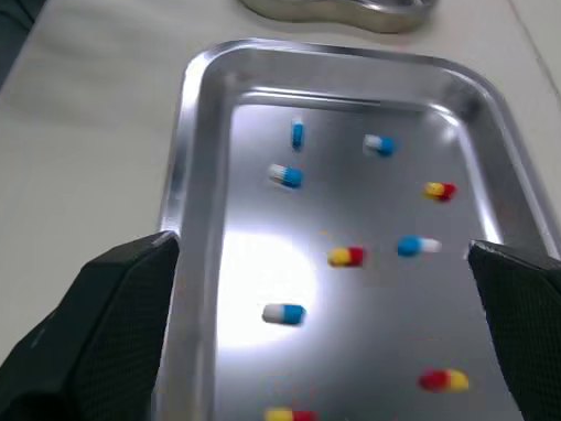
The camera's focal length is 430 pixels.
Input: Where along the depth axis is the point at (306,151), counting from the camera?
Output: around 28.3 centimetres
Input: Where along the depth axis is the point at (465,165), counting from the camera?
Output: around 29.3 centimetres
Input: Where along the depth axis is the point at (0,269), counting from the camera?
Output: around 21.3 centimetres
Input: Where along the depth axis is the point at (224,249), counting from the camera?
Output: around 23.4 centimetres
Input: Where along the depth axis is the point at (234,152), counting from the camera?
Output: around 27.1 centimetres
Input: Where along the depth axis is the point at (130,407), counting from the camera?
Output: around 7.2 centimetres
